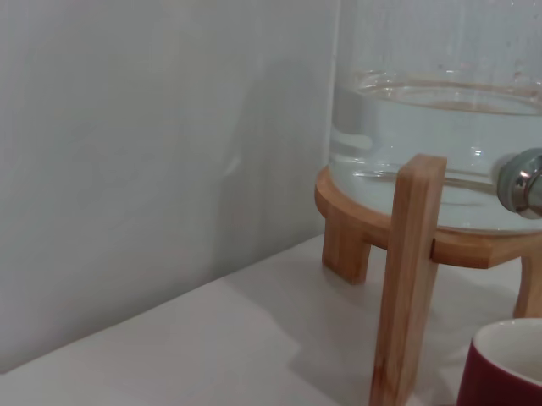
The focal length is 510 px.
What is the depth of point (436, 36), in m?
0.260
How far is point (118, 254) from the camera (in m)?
0.345
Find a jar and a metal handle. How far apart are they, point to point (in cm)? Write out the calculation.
Jar: pixel (439, 76), depth: about 25.8 cm
Metal handle: pixel (518, 182), depth: about 23.8 cm
Offset in the image plane: about 6.1 cm
Depth offset = 25.8 - 23.8 = 2.0 cm
Distance = sqrt(offset in the image plane^2 + depth offset^2) = sqrt(6.1^2 + 2.0^2) = 6.4 cm
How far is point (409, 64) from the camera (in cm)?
26.7
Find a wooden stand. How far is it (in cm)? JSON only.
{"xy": [418, 245], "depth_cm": 23.2}
